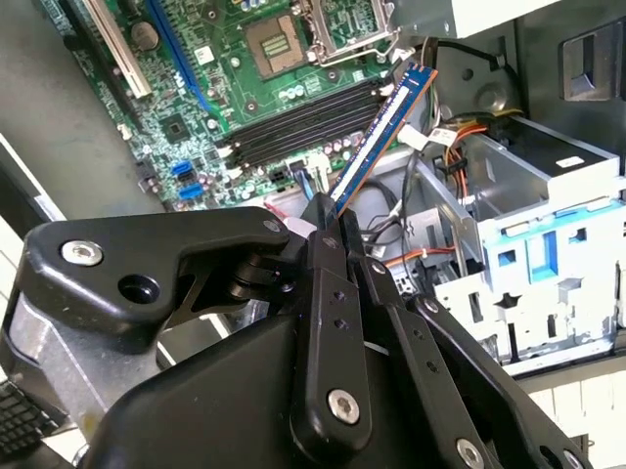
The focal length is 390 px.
**Say the depth of pixel (49, 319). Use cm. Return JSON.**
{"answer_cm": 6.7}

**I'd like the distance from the camera to pixel (275, 307). Use cm. Return JSON.**
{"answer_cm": 10.5}

**For my depth test, please say which of pixel (465, 181) and pixel (67, 314) is the farther object. Return JSON.**
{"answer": "pixel (465, 181)"}

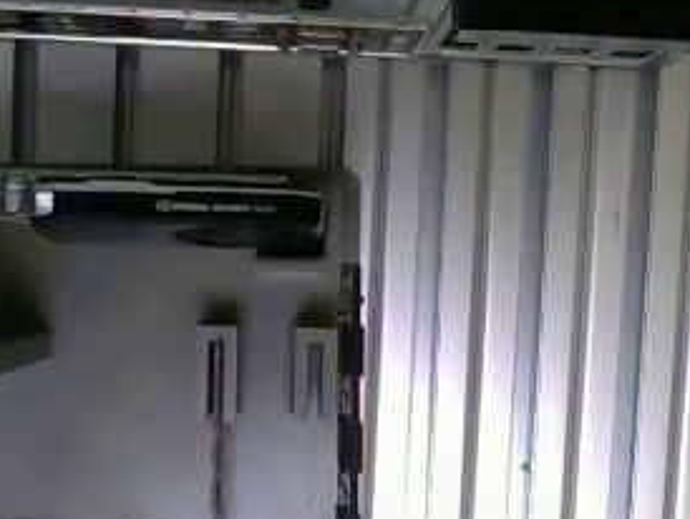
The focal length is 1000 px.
**Say the depth of pixel (441, 81). Use cm. Return JSON.**
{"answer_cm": 38.5}

**I'd like the distance from the camera to pixel (464, 432). Use cm. Return JSON.**
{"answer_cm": 38.7}

**For my depth test, please say which of pixel (462, 472) and pixel (253, 202) is the farther object. Return JSON.**
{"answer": "pixel (462, 472)"}

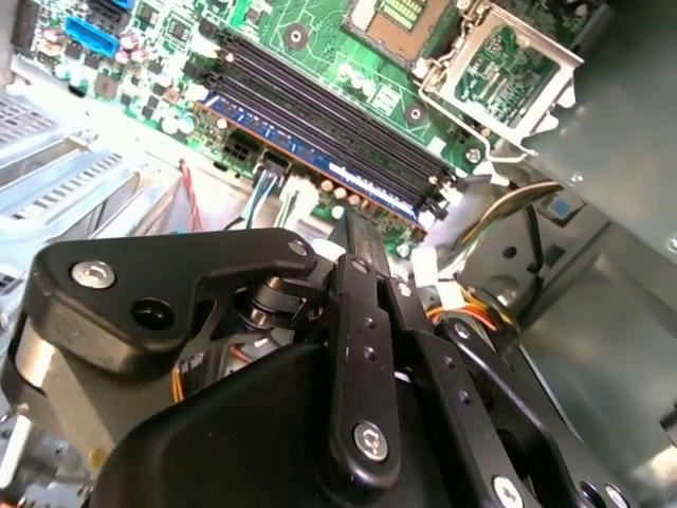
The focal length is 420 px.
**Say the depth of pixel (66, 336). Use cm. Return JSON.**
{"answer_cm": 6.3}

**I'd like the distance from the camera to pixel (229, 19). Use cm. Return JSON.**
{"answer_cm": 20.5}

**For my depth test, please say which of pixel (415, 82) and pixel (573, 256) is the farther object. Return JSON.**
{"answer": "pixel (573, 256)"}

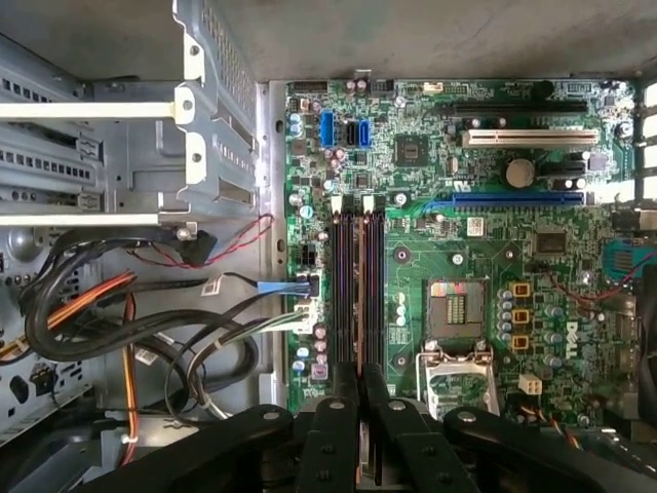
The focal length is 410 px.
**Say the depth of pixel (8, 183). Use cm. Return JSON.**
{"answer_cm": 20.6}

**I'd like the distance from the camera to pixel (463, 200). Use cm. Return JSON.**
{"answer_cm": 27.4}

**For my depth test, please say which of pixel (113, 445) and pixel (555, 212) is the farther object. Return JSON.**
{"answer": "pixel (555, 212)"}

